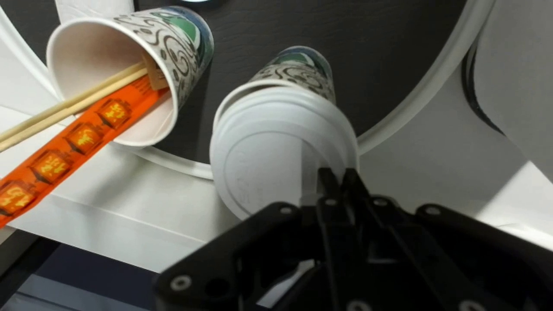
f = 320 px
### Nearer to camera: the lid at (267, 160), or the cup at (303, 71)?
lid

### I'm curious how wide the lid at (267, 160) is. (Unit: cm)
8.4

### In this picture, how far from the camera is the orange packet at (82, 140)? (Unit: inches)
8.5

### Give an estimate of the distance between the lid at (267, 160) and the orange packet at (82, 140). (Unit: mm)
134

